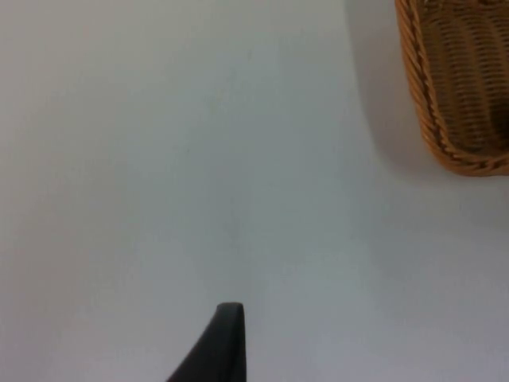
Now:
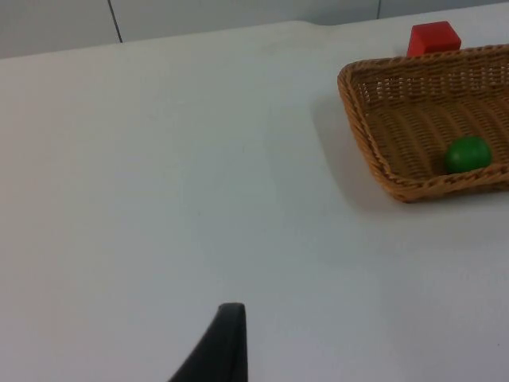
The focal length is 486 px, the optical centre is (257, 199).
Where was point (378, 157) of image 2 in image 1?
[434, 116]
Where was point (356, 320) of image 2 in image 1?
[371, 319]
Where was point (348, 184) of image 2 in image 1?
[382, 127]
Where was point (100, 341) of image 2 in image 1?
[67, 322]
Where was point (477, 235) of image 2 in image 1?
out of view
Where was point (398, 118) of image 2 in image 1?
[460, 32]
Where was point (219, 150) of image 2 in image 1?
[219, 54]
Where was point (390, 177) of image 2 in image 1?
[447, 148]
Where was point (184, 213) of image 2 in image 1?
[171, 150]
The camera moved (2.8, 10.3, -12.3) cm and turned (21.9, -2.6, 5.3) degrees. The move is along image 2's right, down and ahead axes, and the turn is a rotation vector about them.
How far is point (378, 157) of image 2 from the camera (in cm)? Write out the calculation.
In image 1: (434, 116)
Lens distortion: small
With the camera's turn undone = (434, 116) rotated by (-21.9, 2.6, -5.3) degrees = (460, 286)
Shift in y = 286 - 157 = 129 px
Pixels from centre = 286 - 199 = 87 px
Depth = (focal length * move down - pixels from centre * move ahead) / shift = (486 * 10.3 - 87 * (-12.3)) / 129 = (5005.8 - (-1070.1)) / 129 = 6075.9 / 129 = 47.1 cm
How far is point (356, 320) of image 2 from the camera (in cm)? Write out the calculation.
In image 1: (371, 319)
Lens distortion: small
With the camera's turn undone = (371, 319) rotated by (-21.9, 2.6, -5.3) degrees = (442, 537)
Shift in y = 537 - 320 = 217 px
Pixels from centre = 537 - 199 = 338 px
Depth = (focal length * move down - pixels from centre * move ahead) / shift = (486 * 10.3 - 338 * (-12.3)) / 217 = (5005.8 - (-4157.4)) / 217 = 9163.2 / 217 = 42.2 cm
